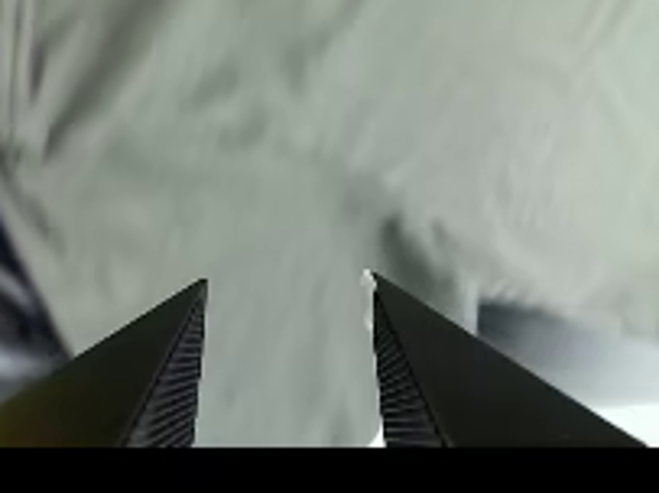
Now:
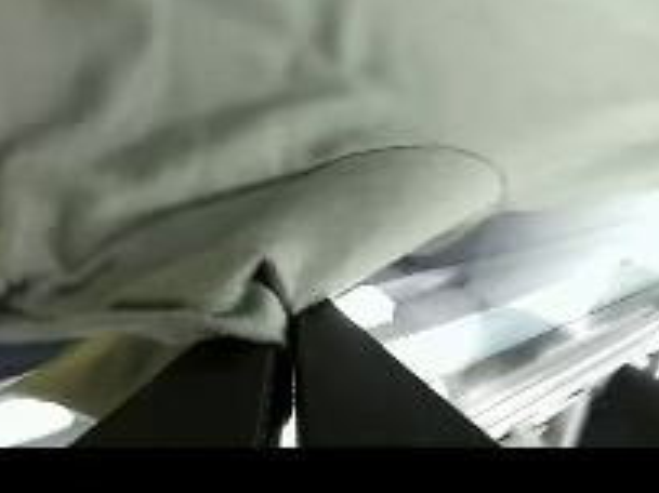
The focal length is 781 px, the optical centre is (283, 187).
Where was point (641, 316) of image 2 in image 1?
out of view
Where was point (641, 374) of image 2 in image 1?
out of view
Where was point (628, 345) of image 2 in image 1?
out of view
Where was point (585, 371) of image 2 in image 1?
out of view
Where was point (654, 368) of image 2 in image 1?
out of view
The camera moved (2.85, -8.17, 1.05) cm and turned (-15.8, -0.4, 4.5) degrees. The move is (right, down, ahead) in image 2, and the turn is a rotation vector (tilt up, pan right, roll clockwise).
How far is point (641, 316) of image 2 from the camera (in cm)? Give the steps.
Same point in image 1: out of view, so can't triangulate
Estimated depth ≈ 75.9 cm
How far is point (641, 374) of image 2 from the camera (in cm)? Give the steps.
Same point in image 1: out of view, so can't triangulate
Estimated depth ≈ 68.3 cm
